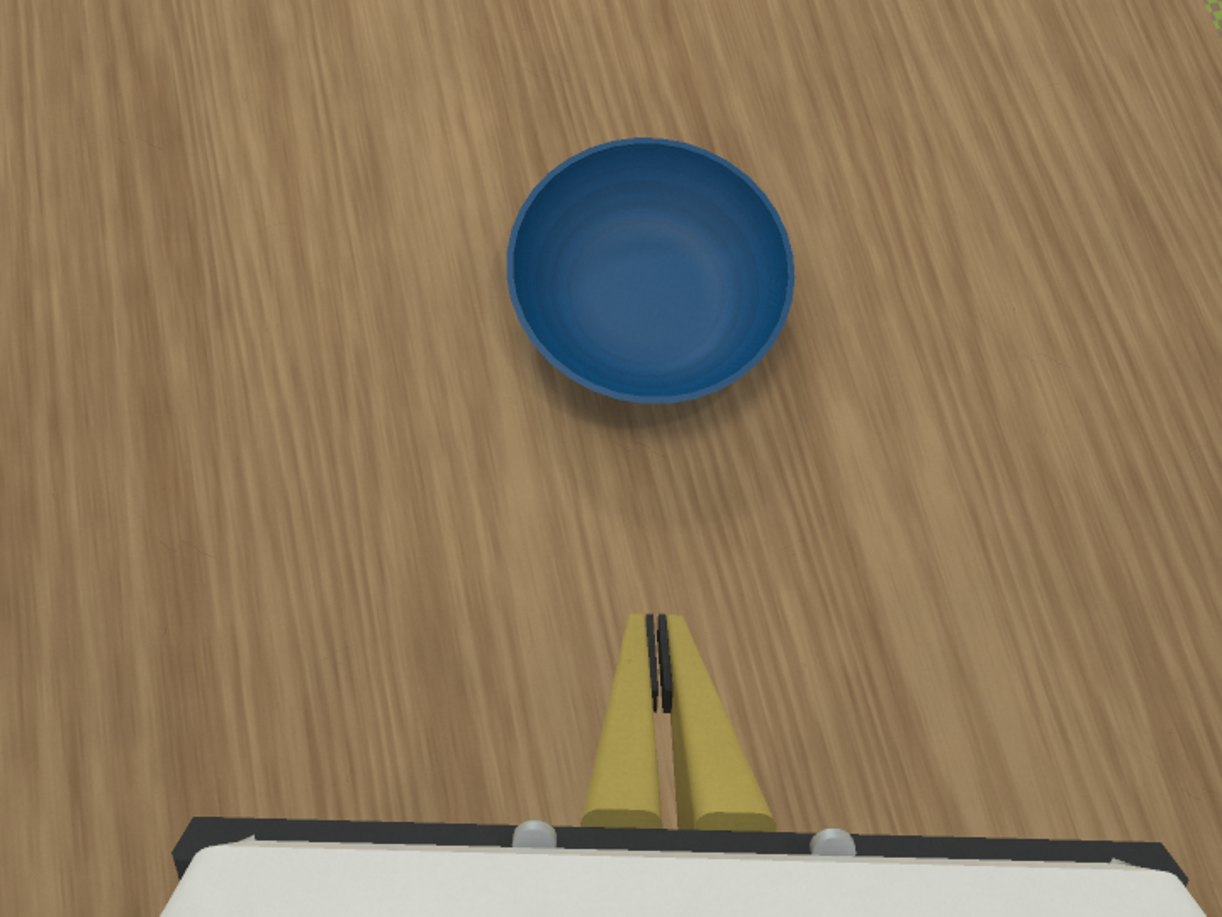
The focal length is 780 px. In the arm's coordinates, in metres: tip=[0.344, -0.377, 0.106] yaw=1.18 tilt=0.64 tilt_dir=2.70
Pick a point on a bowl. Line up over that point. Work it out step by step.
Bowl: at (650, 270)
Going straight down, the gripper lands at: (607, 633)
Offset right in the image ≈ 0.016 m
Offset up in the image ≈ 0.170 m
Image right, in the arm's axes = (cos(yaw), sin(yaw)) = (cos(1.18), sin(1.18)) = (0.381, 0.925)
Image up, in the arm's axes = (-sin(yaw), cos(yaw)) = (-0.925, 0.381)
Move = offset right × image right + offset up × image up = 0.016 × (0.381, 0.925) + 0.170 × (-0.925, 0.381) = (-0.151, 0.080) m
New position = tip + move = (0.344, -0.377) + (-0.151, 0.080) = (0.193, -0.297) m
Length of the move = √((-0.151)² + 0.080²) = 0.171 m
Lined up before the move (within 0.02 m)? 0.171 ≥ 0.02, so no
